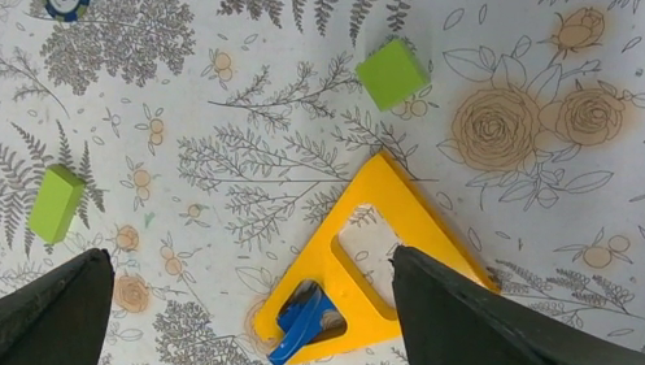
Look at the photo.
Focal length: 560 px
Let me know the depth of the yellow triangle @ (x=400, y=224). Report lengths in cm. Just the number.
29.5
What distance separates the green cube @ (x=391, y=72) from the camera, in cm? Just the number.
27.5
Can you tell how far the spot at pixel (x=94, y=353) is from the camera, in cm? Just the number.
12.7
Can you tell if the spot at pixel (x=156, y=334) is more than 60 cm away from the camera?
no
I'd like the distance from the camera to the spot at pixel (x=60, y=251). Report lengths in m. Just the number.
0.387
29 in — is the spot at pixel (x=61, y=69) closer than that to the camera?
yes
